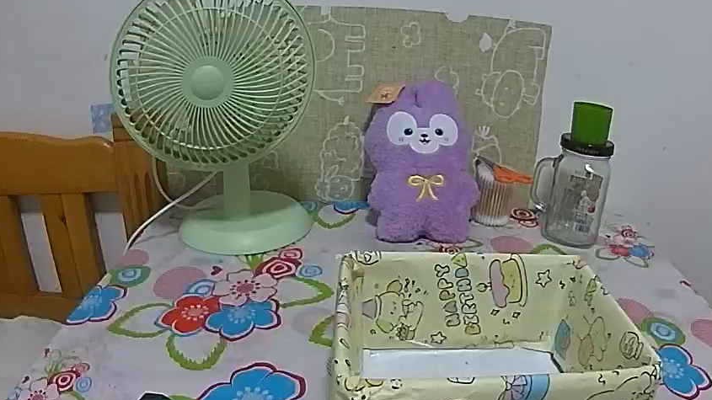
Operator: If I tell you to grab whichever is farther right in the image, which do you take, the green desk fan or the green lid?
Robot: the green lid
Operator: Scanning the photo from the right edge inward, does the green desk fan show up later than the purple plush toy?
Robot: yes
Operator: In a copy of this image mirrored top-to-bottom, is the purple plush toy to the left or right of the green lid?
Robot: left
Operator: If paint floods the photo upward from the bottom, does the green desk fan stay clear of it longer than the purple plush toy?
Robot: yes
